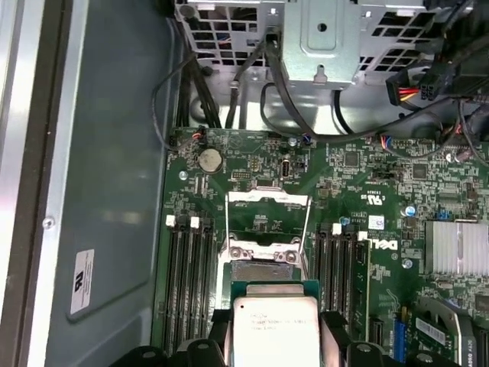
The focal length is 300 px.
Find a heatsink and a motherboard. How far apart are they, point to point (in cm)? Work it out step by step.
Heatsink: at (457, 245), depth ≈ 23.7 cm
Motherboard: at (245, 228), depth ≈ 26.1 cm
Difference in the image plane ≈ 16.8 cm
Depth difference = 26.1 − 23.7 = 2.4 cm
Straight-line distance = √(difference in the image plane² + depth difference²) = √(16.8² + 2.4²) = 17.0 cm
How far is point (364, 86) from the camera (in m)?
0.282
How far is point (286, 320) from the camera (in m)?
0.142
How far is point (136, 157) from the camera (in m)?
0.213
